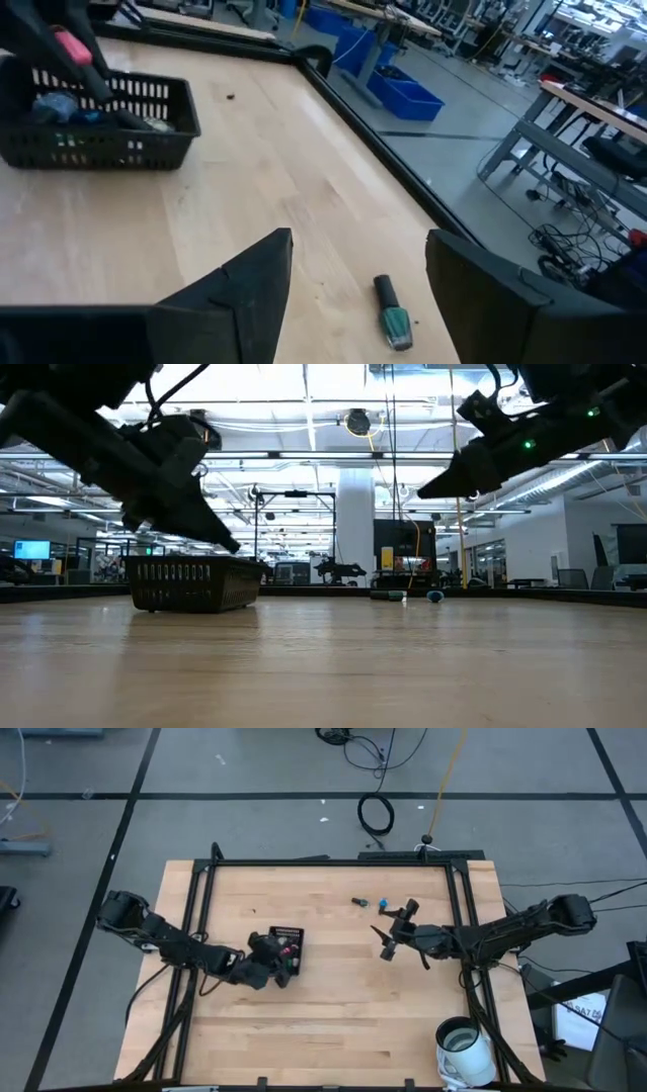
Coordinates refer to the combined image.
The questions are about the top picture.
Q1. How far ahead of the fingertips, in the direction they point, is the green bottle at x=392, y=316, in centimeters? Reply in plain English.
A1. The axial distance from the jaws to the green bottle at x=392, y=316 is 11.3 cm.

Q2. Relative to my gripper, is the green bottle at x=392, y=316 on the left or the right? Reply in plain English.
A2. To line up with the green bottle at x=392, y=316, the gripper must shift right.

